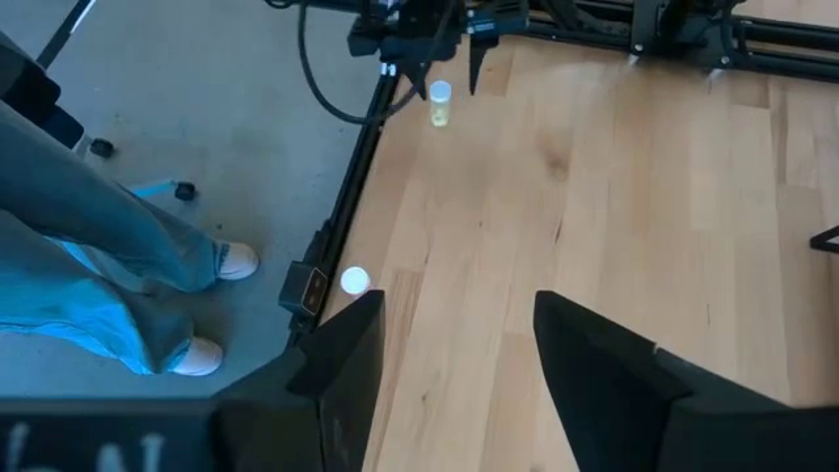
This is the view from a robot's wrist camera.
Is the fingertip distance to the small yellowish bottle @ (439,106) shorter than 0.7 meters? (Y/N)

Y

